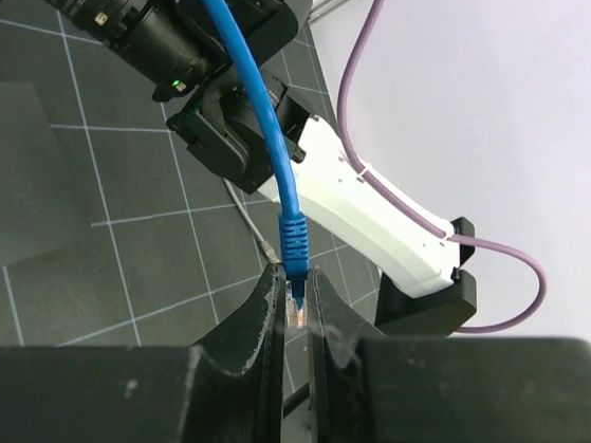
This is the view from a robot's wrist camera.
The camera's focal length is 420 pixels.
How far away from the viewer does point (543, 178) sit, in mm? 738 millimetres from the camera.
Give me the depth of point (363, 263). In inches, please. Approximately 33.4 inches.
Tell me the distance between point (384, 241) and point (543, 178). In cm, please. Roughly 56.2 centimetres.
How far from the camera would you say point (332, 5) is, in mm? Depth: 927 millimetres.
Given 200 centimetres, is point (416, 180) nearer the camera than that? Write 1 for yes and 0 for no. 1
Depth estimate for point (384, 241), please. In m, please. I'd estimate 0.335 metres.
